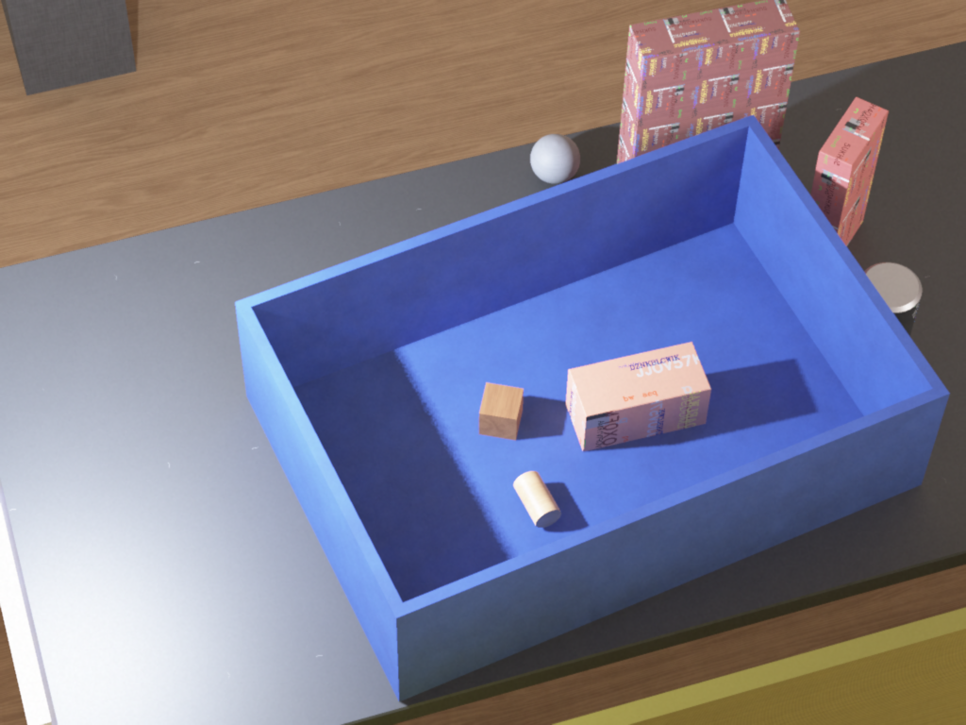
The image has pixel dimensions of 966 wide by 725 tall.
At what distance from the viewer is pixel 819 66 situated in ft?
13.155

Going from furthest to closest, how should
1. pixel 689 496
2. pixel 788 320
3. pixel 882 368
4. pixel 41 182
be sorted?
pixel 41 182
pixel 788 320
pixel 882 368
pixel 689 496

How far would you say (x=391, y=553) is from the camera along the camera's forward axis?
7.900 ft

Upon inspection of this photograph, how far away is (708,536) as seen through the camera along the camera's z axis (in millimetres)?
2337

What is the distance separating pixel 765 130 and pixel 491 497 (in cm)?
51.2

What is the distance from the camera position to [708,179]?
2571mm

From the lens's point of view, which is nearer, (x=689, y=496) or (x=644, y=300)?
(x=689, y=496)

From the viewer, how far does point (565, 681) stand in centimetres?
333.4

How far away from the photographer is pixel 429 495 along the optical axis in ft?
8.035

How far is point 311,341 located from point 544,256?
27.3 centimetres

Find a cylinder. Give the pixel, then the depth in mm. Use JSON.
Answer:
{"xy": [537, 499], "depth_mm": 2414}

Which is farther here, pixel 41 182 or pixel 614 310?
pixel 41 182

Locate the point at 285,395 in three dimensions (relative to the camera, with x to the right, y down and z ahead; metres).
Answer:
(-0.195, 0.032, 2.317)

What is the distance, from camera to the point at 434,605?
2.190 m

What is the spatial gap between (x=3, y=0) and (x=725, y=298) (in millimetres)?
1767

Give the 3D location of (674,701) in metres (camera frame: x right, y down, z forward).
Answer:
(0.169, 0.301, 2.086)

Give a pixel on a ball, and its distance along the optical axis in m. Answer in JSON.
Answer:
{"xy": [555, 159], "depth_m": 2.651}

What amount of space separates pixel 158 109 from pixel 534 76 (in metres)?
0.636

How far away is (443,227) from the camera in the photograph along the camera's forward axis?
2440 millimetres
